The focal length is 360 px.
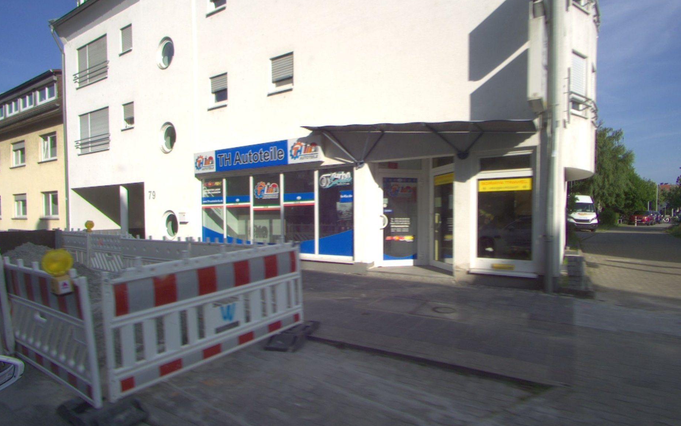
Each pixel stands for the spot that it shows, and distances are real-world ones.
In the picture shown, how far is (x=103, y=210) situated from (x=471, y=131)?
17728 millimetres

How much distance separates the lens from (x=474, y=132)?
6.92 meters

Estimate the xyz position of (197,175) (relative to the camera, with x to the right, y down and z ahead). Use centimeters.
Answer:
(-451, -113, 1147)

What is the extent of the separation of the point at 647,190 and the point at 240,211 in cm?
4869

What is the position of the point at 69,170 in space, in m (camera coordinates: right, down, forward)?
(-12.05, -1.81, 16.21)

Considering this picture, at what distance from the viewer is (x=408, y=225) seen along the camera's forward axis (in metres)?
8.69

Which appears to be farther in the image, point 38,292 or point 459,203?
point 459,203

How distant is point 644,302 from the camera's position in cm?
585

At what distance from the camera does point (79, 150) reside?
51.6 ft

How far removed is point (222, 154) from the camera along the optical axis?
10505 millimetres

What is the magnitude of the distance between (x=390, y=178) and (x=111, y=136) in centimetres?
1181

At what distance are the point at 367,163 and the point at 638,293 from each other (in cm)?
567

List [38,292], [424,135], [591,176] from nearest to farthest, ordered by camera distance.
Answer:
[38,292], [424,135], [591,176]

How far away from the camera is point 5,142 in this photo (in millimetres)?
21015

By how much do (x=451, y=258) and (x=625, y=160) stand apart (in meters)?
41.4

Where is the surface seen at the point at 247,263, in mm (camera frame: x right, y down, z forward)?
(-974, 513, 3777)

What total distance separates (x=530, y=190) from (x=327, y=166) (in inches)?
177

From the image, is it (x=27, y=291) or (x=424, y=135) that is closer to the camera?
(x=27, y=291)

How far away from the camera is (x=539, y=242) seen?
6403 millimetres

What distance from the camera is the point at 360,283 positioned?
23.9 ft

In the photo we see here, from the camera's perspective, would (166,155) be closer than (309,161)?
No

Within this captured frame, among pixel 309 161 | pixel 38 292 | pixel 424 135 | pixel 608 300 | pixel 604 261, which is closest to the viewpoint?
pixel 38 292

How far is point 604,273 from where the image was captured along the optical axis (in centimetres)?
847
